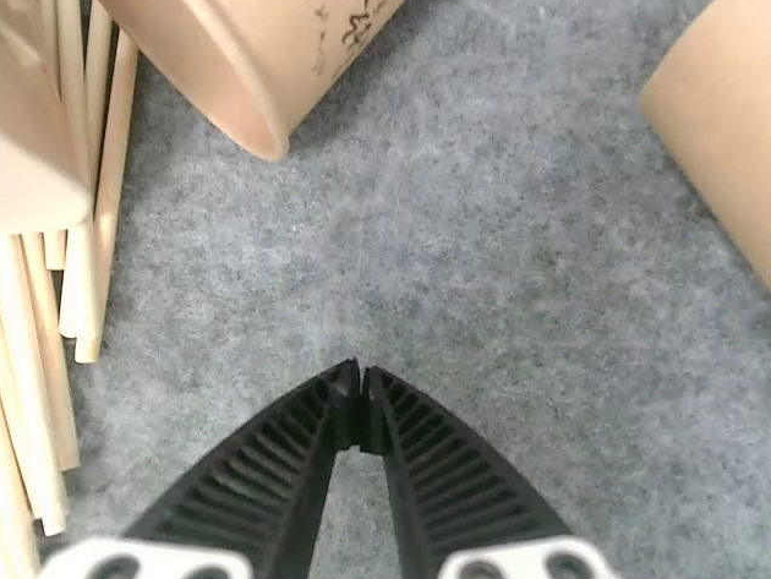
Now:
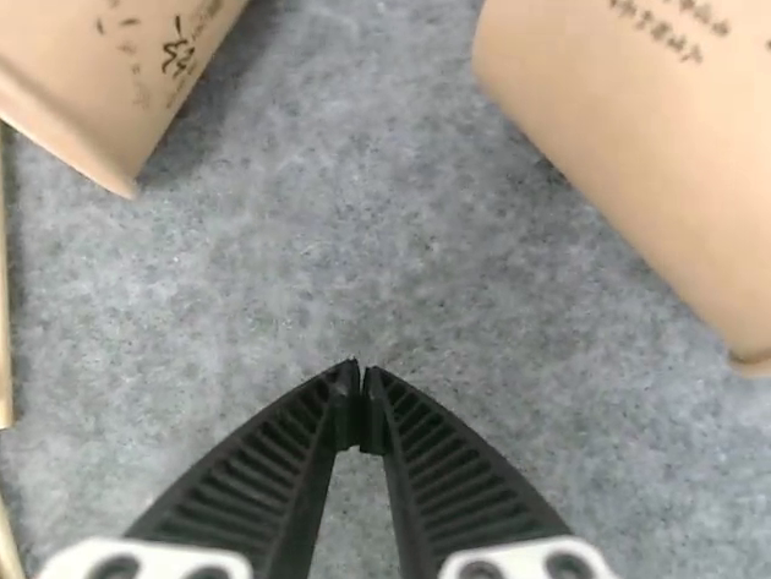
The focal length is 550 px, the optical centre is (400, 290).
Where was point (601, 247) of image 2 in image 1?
[728, 294]
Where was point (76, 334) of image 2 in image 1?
[184, 284]
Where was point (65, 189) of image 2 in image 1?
[196, 138]
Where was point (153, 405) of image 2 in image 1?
[251, 368]
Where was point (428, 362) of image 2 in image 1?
[533, 378]
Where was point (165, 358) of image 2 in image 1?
[271, 324]
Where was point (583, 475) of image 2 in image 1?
[674, 520]
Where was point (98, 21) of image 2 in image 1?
out of view
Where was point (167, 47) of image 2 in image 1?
[352, 18]
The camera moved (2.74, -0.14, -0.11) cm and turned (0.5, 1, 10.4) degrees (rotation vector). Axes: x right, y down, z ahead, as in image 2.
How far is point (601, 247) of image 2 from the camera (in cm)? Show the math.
Match in image 1: (728, 294)
Lens distortion: small
With the camera's turn undone = (728, 294) rotated by (-0.5, -1, -10.4) degrees = (711, 241)
Shift in x = 711 - 601 = 110 px
Pixels from centre = 711 - 400 = 311 px
Depth = (focal length * move right - pixels from centre * move ahead) / shift = (550 * 2.74 - 311 * (-0.11)) / 110 = (1507 - (-34.21)) / 110 = 1541.21 / 110 = 14.0 cm
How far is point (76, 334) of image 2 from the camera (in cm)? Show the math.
Match in image 1: (184, 284)
Lens distortion: small
With the camera's turn undone = (184, 284) rotated by (-0.5, -1, -10.4) degrees = (176, 329)
Shift in x = 176 - 76 = 100 px
Pixels from centre = 176 - 400 = -224 px
Depth = (focal length * move right - pixels from centre * move ahead) / shift = (550 * 2.74 - (-224) * (-0.11)) / 100 = (1507 - 24.64) / 100 = 1482.36 / 100 = 14.8 cm
